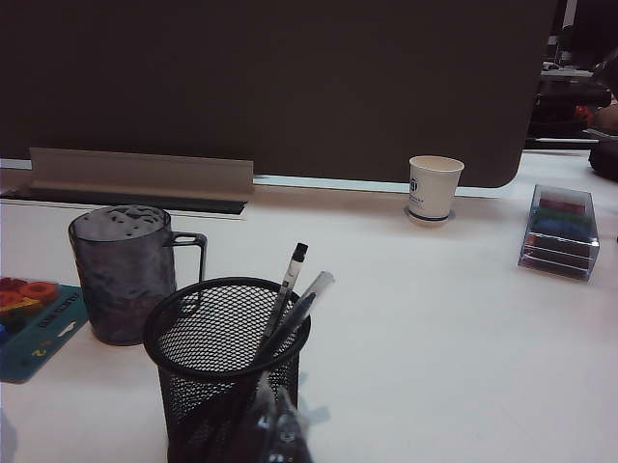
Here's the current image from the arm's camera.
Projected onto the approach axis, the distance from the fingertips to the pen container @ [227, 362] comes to 0.14 m.
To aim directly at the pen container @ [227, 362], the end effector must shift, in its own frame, down.
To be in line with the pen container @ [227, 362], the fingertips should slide 0.05 m to the left.
